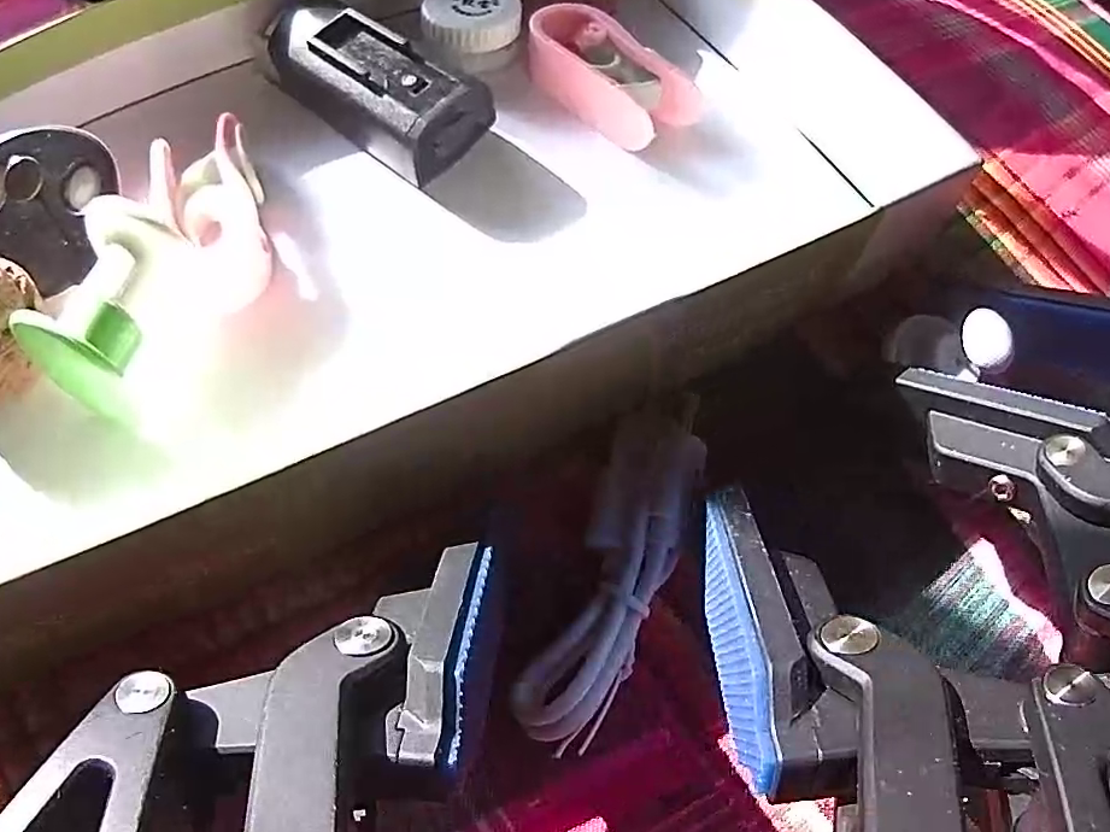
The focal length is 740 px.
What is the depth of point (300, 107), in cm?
17.9
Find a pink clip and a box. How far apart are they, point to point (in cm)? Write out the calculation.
Pink clip: at (586, 59), depth ≈ 18.6 cm
Box: at (438, 330), depth ≈ 14.6 cm
Gap in the image plane ≈ 7.5 cm
Depth gap = 18.6 - 14.6 = 4.0 cm
Straight-line distance = √(gap in the image plane² + depth gap²) = √(7.5² + 4.0²) = 8.5 cm
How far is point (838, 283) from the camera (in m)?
0.15
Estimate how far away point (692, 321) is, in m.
0.12
